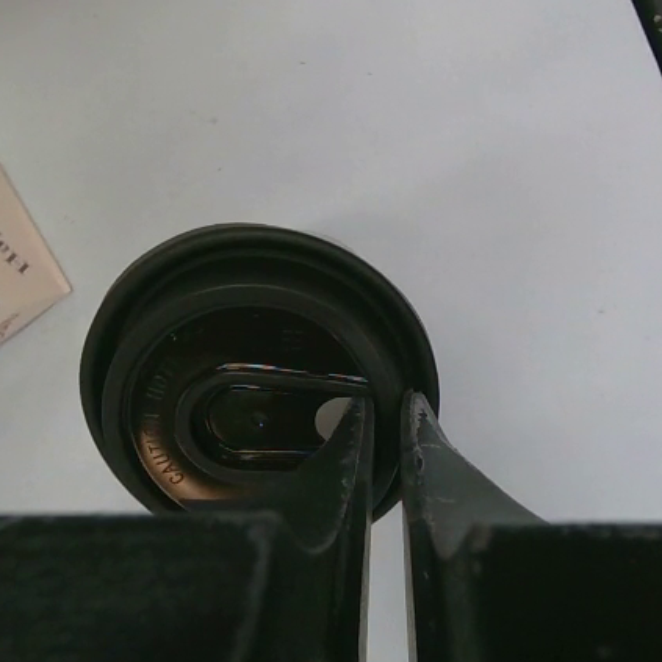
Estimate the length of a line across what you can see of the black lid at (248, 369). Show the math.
Physical size ≈ 8.8 cm
Edges: (82, 363), (437, 376)
Apparent size = √((437 - 82)² + (376 - 363)²) = 355 px
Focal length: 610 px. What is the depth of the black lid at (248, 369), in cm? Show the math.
Distance = focal length × physical size / apparent size = 610 × 8.8 / 355 = 15.1 cm
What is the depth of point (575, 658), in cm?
3.0
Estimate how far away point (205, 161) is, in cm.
29.6
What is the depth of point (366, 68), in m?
0.269
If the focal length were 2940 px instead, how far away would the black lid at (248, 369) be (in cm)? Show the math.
Distance = focal length × physical size / apparent size = 2940 × 8.8 / 355 = 72.9 cm
